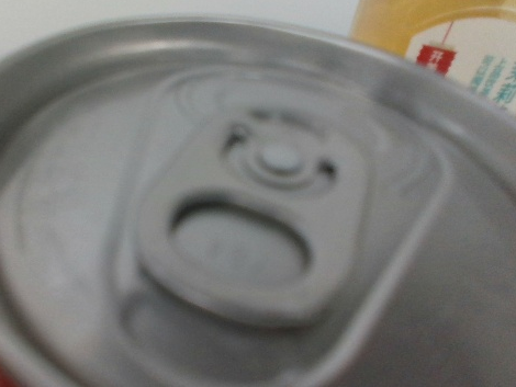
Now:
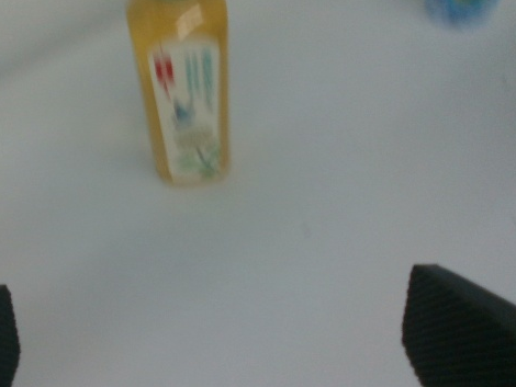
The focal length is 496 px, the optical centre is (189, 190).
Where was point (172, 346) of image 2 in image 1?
out of view
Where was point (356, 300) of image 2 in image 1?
out of view
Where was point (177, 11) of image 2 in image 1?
out of view
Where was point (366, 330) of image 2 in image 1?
out of view
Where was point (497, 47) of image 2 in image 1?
out of view
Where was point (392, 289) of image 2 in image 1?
out of view
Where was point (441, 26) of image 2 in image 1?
out of view
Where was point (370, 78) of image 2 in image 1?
out of view
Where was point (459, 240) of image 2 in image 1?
out of view
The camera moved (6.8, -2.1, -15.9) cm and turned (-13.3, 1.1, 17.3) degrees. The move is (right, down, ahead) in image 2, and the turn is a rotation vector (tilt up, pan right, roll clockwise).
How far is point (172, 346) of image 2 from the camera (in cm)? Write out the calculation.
Same point in image 1: out of view, so can't triangulate
Estimated depth: about 32.2 cm
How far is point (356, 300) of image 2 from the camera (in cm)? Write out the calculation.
Same point in image 1: out of view, so can't triangulate
Estimated depth: about 32.9 cm
